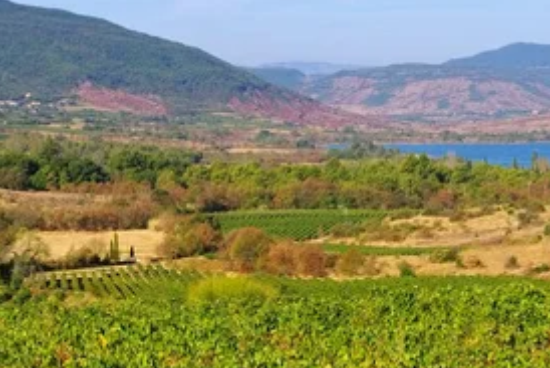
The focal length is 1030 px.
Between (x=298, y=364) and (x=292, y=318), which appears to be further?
(x=292, y=318)

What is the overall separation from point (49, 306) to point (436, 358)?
18.8 meters

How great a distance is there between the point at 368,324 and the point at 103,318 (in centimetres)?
750

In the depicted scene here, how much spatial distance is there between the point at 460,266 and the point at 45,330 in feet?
170

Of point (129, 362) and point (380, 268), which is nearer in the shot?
point (129, 362)

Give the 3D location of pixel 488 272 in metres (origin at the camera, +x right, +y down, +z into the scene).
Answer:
(15.14, 6.29, 71.78)

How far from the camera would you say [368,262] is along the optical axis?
7599 centimetres

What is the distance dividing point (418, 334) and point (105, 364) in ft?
23.9

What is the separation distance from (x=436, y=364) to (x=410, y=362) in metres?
0.51

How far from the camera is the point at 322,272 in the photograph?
74934 millimetres

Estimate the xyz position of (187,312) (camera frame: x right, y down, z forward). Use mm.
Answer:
(-2479, 3701, 30018)

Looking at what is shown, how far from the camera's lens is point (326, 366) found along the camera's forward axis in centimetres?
1731

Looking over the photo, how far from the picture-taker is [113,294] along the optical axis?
6609cm

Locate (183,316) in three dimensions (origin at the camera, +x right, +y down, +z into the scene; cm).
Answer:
(-245, 361, 2841)

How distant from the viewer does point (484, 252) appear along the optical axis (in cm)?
7852

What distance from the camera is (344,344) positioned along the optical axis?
2210 centimetres

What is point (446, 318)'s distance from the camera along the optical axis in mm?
25535

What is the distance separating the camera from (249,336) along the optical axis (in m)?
23.5

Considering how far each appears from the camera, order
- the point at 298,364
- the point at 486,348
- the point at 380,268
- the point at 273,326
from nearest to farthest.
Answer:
the point at 298,364
the point at 486,348
the point at 273,326
the point at 380,268

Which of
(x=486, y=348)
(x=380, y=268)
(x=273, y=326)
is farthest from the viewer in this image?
(x=380, y=268)

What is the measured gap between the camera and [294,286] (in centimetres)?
6268

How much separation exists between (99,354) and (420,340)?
6.88 metres

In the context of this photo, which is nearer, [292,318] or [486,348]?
[486,348]
